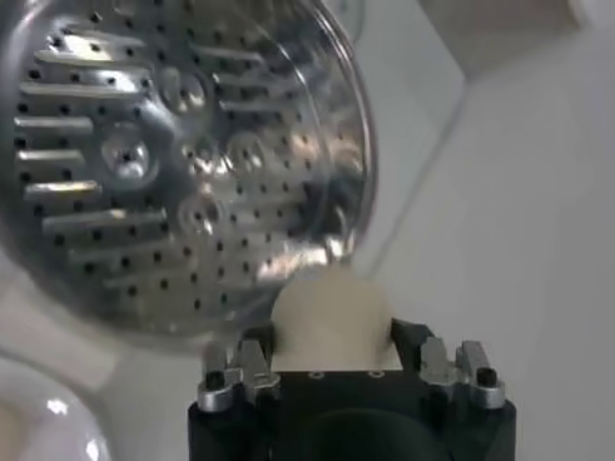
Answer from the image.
(1) From where this photo was taken, how far away is point column 92, row 415? Round it.
Solution: Depth: 16 in.
(2) Point column 218, row 74 or point column 491, row 219, which one's closer?
Solution: Point column 218, row 74, by the look of it.
(3) How far does the camera sit from point column 363, row 119? Round it.
Solution: Looks like 15 in.
(4) What's the spatial distance between point column 491, row 219 and point column 413, row 274? Round it.
Solution: roughly 5 in
(5) What is the true 3D distance from point column 80, row 85 to point column 363, row 119? Round it.
Solution: Roughly 9 in in a straight line.
(6) Where along the depth axis is point column 80, row 85, counting from the camera? Round it.
Solution: I'd estimate 12 in.
